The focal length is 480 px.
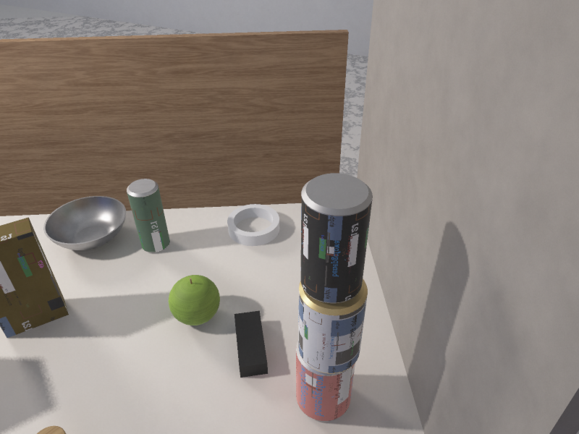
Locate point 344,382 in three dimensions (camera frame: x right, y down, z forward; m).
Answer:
(0.066, 0.199, 0.577)

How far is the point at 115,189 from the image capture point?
1.342m

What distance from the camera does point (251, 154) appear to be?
129.9 centimetres

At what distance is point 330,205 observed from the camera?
0.425 metres

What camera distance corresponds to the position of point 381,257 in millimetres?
800

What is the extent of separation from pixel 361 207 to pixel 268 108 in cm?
84.7

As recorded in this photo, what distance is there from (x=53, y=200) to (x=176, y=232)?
2.028 feet

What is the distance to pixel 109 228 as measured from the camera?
0.937 meters

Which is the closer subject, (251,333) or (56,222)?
(251,333)

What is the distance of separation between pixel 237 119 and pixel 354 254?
33.57 inches

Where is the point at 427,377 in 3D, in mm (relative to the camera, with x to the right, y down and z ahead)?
(169, 198, 588)

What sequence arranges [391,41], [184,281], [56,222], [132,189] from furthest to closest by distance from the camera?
[56,222]
[132,189]
[184,281]
[391,41]

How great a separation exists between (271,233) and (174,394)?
344mm

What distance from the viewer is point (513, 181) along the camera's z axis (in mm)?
362

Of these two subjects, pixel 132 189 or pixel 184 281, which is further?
pixel 132 189

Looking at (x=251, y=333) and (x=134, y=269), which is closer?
(x=251, y=333)

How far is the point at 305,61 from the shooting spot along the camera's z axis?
1.151 meters

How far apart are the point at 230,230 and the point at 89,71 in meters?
0.566

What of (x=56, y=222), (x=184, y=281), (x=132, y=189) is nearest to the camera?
(x=184, y=281)

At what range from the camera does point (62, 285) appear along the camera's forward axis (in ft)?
2.699

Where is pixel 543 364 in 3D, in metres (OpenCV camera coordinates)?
(0.176, 0.102, 0.332)

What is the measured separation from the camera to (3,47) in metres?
1.088

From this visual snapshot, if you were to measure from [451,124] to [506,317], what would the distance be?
0.645ft
